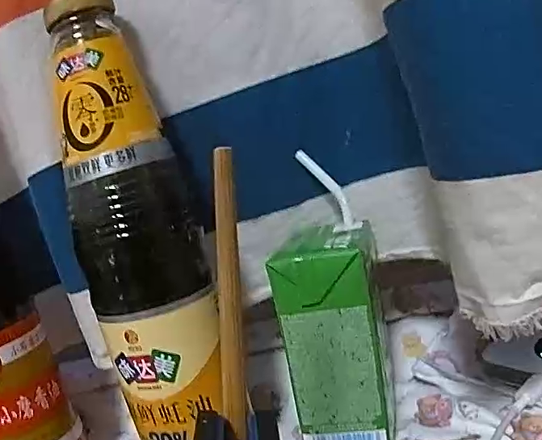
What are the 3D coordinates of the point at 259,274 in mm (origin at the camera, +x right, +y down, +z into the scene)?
(-6, 30, 267)

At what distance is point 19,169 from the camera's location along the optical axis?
257 mm

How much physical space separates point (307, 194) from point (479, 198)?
112mm

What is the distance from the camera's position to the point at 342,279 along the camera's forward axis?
19.7 cm

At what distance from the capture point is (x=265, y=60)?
0.787 feet

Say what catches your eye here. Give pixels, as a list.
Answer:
- bamboo chopstick (231,270)

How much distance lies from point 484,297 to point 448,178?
0.141ft

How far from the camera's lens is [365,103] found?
0.798 feet

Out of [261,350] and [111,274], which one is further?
[261,350]

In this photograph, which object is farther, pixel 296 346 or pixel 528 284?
pixel 296 346

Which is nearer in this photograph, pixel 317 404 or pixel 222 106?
pixel 317 404

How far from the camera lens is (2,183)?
257 mm

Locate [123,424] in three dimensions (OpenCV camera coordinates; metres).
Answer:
(-0.098, 0.134, 0.298)

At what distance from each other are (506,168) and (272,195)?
131 mm

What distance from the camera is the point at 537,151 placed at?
5.70 inches

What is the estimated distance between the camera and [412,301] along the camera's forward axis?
12.86 inches

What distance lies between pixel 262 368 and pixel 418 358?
9.6 centimetres

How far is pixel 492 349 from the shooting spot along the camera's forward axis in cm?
26.2
